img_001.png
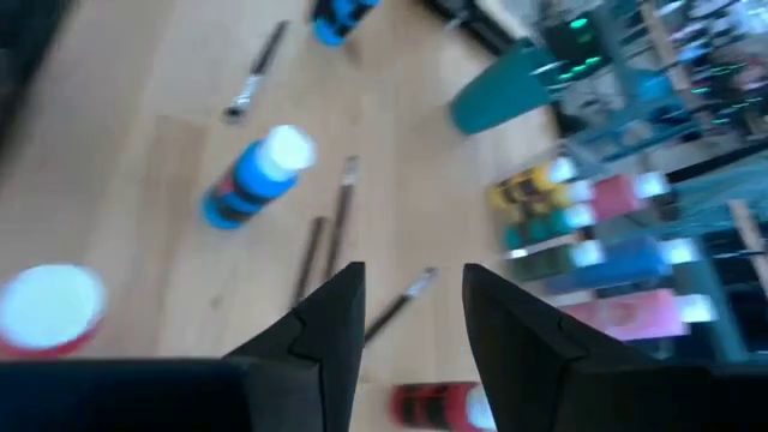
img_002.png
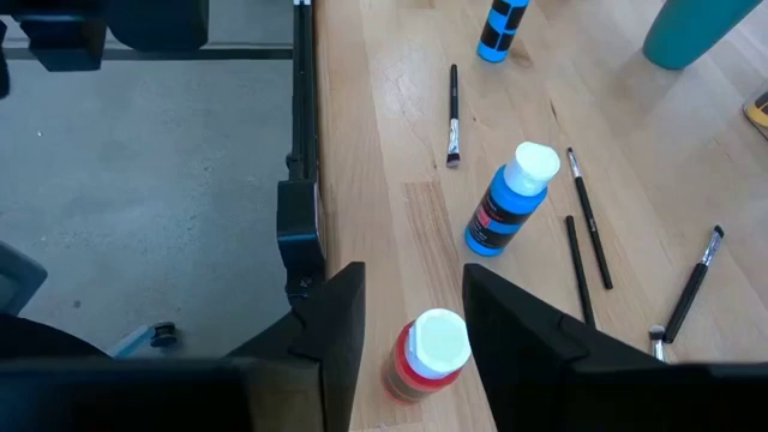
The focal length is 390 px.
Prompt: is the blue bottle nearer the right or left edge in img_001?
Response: left

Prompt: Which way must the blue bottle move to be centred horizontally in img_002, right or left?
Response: left

